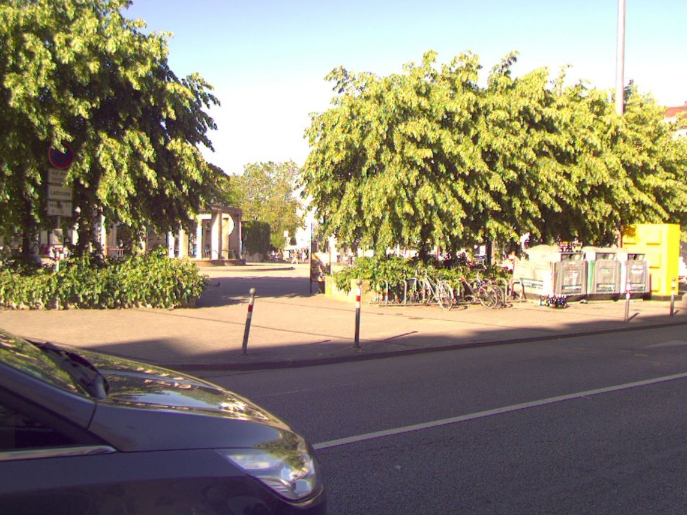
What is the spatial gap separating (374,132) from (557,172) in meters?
5.61

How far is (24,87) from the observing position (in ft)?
36.8

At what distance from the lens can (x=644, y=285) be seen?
2109 cm

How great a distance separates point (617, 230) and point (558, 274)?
546 centimetres

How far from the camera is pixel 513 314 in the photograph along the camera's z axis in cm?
1435

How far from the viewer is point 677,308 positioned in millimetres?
16753

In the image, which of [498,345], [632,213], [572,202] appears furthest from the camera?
[632,213]

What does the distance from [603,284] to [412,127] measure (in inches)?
321

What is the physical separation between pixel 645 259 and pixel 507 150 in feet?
22.3

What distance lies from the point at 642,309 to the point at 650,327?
3089 millimetres

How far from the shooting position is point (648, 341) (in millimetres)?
10928

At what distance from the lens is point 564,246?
1798 cm

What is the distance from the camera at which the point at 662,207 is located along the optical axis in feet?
73.9

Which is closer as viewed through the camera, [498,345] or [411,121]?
[498,345]

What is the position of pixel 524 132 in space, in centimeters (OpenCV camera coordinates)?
(533, -359, 1820)

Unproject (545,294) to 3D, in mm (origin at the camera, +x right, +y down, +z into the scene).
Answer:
(5599, 975, 17332)

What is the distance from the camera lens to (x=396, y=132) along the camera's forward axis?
15888mm

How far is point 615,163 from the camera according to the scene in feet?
67.7

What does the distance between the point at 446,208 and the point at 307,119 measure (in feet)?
15.5

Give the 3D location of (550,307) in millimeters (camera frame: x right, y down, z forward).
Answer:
(5206, 1218, 15763)

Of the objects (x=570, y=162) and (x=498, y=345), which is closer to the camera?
(x=498, y=345)

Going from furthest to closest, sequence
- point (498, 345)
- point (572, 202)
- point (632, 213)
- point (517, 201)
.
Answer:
point (632, 213) > point (572, 202) > point (517, 201) > point (498, 345)

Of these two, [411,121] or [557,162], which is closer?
[411,121]
